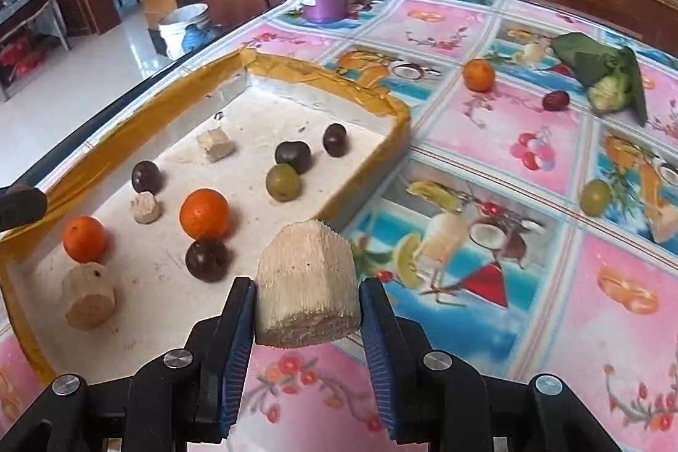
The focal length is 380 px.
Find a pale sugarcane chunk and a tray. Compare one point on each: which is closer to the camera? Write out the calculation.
Pale sugarcane chunk: at (307, 295), depth ≈ 10.2 cm
Tray: at (337, 99), depth ≈ 30.6 cm
Compare the depths: 10.2 < 30.6
Closer to the camera: pale sugarcane chunk
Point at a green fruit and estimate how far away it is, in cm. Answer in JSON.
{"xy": [596, 196], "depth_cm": 20.3}
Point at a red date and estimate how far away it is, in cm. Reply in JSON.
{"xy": [556, 100], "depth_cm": 28.6}
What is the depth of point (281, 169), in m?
0.259
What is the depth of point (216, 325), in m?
0.095
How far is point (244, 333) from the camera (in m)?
0.097
